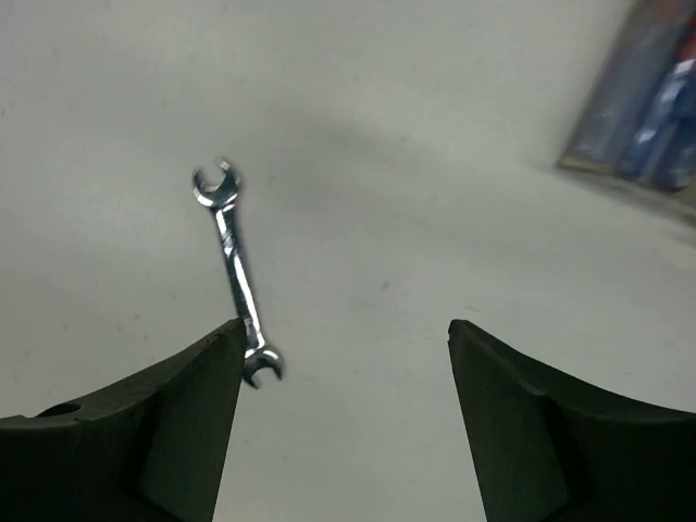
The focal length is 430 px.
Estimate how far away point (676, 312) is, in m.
0.292
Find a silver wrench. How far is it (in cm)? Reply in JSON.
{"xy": [237, 272], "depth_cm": 27.2}
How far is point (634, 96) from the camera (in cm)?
24.2
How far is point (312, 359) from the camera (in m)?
0.294
